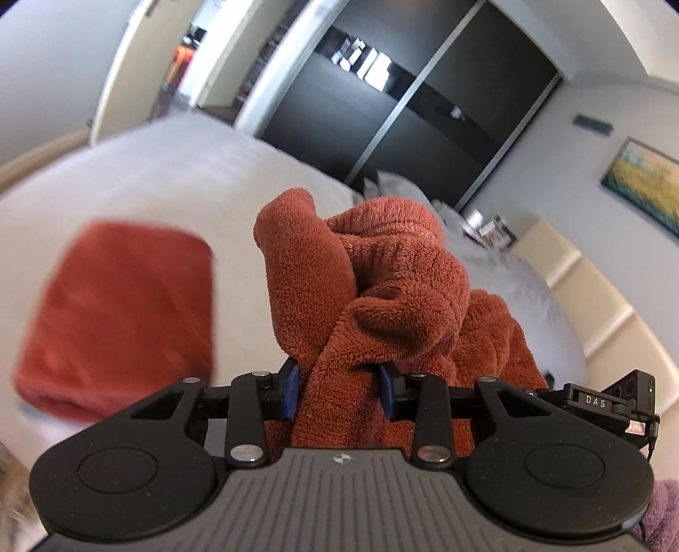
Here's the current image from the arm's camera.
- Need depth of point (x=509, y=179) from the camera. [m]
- 2.139 m
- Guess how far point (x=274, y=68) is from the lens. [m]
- 1.838 m
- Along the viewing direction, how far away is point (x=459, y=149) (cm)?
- 223.9 cm
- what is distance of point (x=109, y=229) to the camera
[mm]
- 308 mm
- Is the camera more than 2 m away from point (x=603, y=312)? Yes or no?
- No
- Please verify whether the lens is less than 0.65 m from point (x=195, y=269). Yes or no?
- Yes
